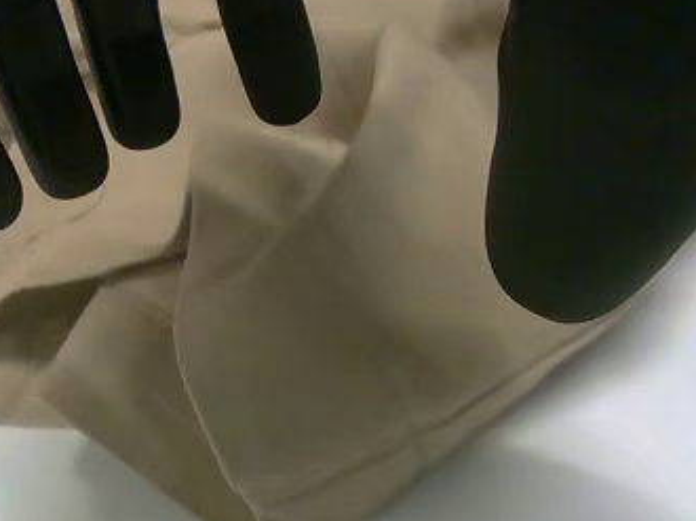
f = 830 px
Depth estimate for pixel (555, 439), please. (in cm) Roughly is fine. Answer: 31 cm
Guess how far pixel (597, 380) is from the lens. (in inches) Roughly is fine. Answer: 13 in
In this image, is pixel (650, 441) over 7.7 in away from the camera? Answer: yes
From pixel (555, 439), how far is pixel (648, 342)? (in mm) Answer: 54 mm
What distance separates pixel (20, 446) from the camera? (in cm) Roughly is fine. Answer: 36 cm
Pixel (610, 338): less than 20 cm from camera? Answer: no
